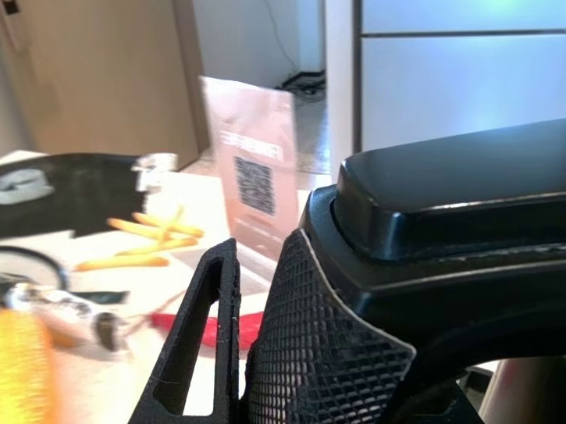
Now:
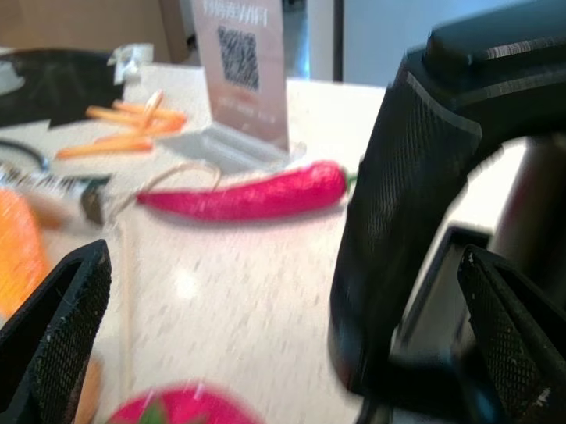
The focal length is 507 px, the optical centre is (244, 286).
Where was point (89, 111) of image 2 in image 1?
[111, 221]
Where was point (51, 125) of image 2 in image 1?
[74, 235]
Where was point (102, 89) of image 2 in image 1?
[125, 196]
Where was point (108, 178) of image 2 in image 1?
[123, 294]
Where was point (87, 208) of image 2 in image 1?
[101, 333]
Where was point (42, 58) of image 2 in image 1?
[72, 164]
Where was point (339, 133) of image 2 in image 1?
hidden
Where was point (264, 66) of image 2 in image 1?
[279, 195]
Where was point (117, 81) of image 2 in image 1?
[140, 189]
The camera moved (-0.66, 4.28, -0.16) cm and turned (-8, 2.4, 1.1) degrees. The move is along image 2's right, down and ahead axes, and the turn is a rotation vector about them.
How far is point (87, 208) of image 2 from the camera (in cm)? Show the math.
Same point in image 1: (101, 333)
Lens distortion: small
Corrected for the turn = (101, 333) rotated by (8, -2.4, -1.1) degrees = (79, 265)
Shift in y = 265 − 208 = 57 px
Pixels from centre = 265 − 286 = -21 px
Depth = (focal length × move down − pixels from centre × move ahead) ÷ shift = (507 × 4.28 − (-21) × (-0.16)) ÷ 57 = (2169.96 − 3.36) ÷ 57 = 2166.6 ÷ 57 = 38.0 cm
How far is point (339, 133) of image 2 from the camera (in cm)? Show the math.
Same point in image 1: hidden, so can't triangulate
Depth ≈ 46.0 cm
